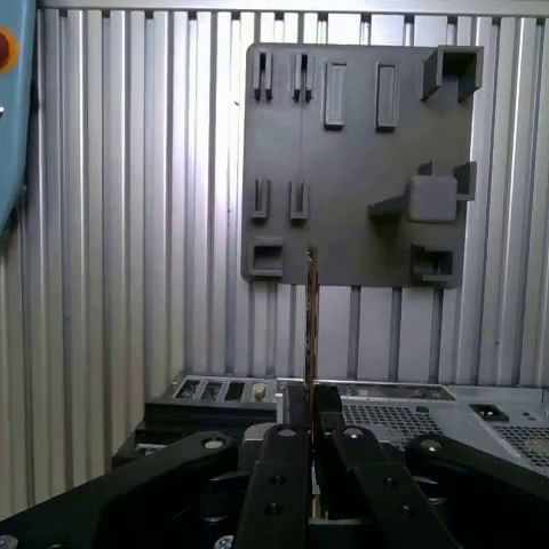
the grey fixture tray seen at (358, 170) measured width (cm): 20
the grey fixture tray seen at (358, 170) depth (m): 0.41
